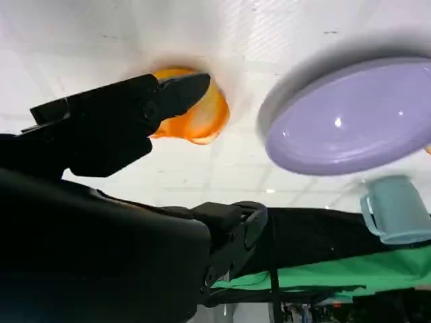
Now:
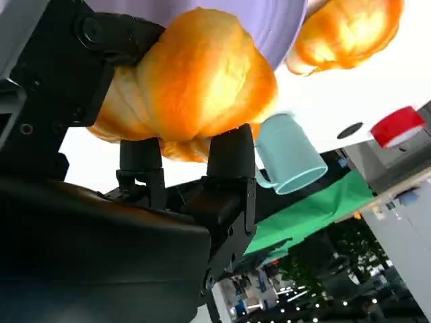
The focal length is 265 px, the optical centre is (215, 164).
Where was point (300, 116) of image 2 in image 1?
[418, 180]
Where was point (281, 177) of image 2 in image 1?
[390, 229]
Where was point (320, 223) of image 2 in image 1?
[402, 283]
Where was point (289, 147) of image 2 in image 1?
[403, 206]
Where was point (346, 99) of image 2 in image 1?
out of view
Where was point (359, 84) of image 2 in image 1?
out of view
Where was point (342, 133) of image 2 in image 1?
out of view
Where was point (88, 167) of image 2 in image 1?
[244, 182]
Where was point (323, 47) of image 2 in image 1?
out of view
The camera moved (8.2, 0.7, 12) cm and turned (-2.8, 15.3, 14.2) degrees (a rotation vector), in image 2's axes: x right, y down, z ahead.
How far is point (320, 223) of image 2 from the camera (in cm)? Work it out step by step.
In image 1: (402, 283)
Lens distortion: small
Without the rotation = (402, 283) rotated by (2.8, -15.3, -14.2) degrees = (327, 219)
Disparity in x = 327 - 320 = 7 px, too small to triangulate
Estimated depth ~ 112.3 cm
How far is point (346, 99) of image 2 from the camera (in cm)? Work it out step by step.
In image 1: out of view, so can't triangulate
Estimated depth ~ 41.5 cm
